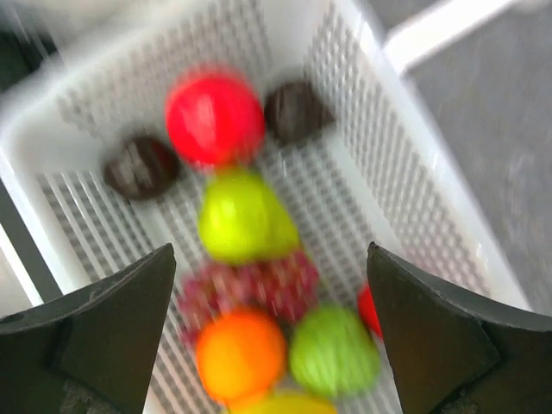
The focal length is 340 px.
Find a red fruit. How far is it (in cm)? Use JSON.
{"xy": [213, 111], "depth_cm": 24.1}
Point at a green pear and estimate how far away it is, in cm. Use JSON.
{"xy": [246, 226], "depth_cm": 25.0}
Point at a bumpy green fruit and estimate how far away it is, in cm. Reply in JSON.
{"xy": [334, 357], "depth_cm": 24.3}
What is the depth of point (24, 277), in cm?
33.7
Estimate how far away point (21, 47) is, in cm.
32.7
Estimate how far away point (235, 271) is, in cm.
27.4
